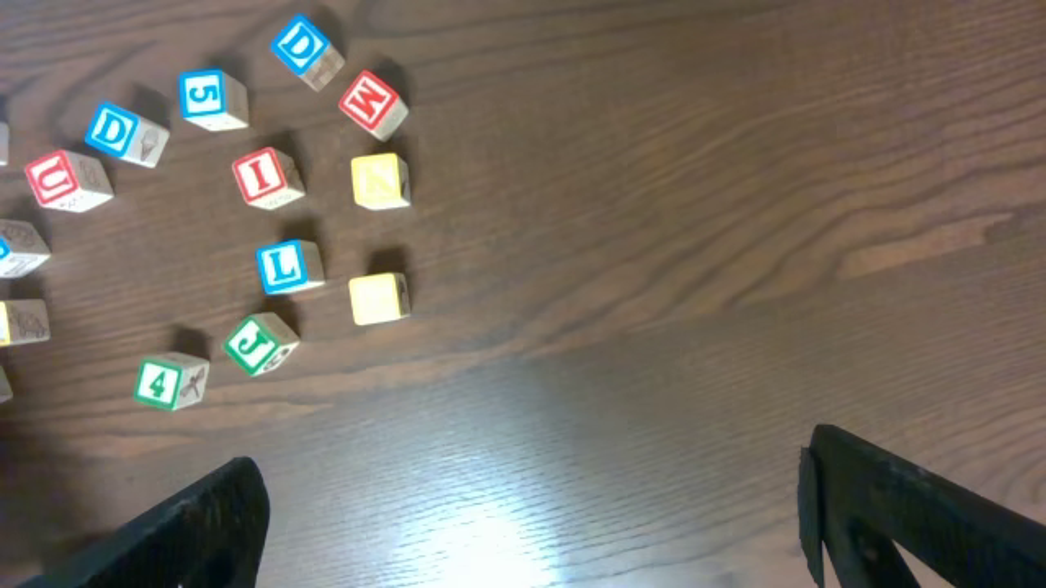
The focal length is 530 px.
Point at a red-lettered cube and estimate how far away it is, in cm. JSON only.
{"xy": [67, 177], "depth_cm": 35.4}
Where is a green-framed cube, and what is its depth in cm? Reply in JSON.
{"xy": [263, 340], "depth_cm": 35.0}
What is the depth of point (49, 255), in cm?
38.5
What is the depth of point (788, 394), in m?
0.368
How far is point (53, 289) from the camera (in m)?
0.387
